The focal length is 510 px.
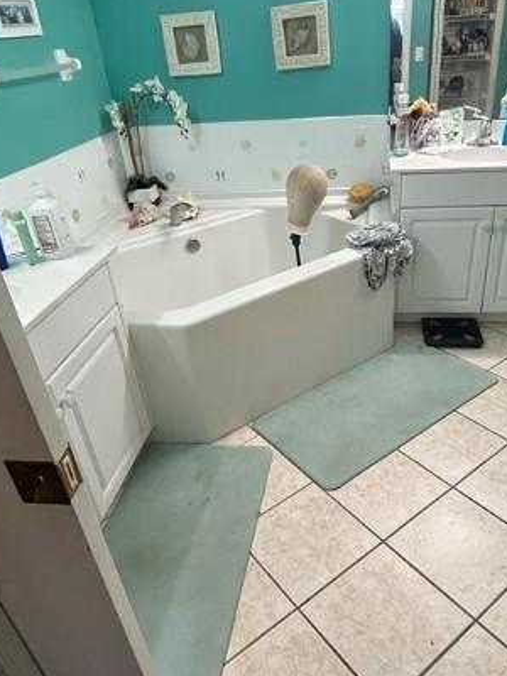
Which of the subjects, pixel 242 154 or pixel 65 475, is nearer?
pixel 65 475

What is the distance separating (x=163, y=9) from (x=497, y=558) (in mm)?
2926

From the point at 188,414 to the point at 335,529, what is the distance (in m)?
0.78

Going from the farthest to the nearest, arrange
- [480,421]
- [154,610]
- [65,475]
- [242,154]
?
[242,154] > [480,421] > [154,610] > [65,475]

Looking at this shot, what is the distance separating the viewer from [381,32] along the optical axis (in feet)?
8.51

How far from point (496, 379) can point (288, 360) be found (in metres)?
1.00

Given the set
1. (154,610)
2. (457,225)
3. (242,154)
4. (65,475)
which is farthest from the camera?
(242,154)

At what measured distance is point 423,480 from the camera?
6.03ft

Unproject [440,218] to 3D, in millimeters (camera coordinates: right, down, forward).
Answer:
(940, -585, 2461)

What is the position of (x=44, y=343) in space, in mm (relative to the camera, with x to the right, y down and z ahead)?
(-602, 24, 1549)

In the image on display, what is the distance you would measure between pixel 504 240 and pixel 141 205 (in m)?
1.90

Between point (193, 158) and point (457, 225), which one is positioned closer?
point (457, 225)

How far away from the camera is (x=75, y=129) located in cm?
260

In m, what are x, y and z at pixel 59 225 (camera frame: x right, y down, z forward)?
(-0.70, -0.41, 1.96)

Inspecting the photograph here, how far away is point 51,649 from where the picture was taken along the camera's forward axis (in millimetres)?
880

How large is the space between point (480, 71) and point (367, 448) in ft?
6.80

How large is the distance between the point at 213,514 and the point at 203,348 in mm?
632

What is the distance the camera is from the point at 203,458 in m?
2.10

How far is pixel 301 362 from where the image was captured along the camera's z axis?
7.56 ft

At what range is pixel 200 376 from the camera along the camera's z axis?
6.80ft

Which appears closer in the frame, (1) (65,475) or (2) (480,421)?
(1) (65,475)

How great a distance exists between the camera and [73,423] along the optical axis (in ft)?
5.41

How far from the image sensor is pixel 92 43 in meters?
2.77
